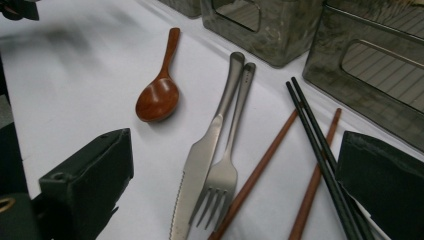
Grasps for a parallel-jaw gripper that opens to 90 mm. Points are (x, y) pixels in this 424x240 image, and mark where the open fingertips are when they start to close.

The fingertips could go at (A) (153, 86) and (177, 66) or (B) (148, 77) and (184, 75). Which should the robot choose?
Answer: B

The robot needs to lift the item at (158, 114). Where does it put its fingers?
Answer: [[155, 70], [180, 68]]

